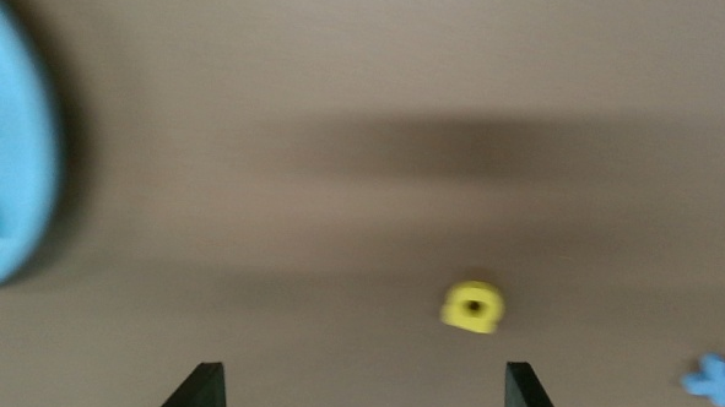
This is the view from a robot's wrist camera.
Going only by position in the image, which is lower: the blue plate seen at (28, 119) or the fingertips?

the fingertips

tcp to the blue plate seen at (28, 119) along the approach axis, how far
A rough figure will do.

57 mm

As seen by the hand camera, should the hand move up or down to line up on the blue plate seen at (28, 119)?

up

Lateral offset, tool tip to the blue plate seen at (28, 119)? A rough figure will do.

156 mm left

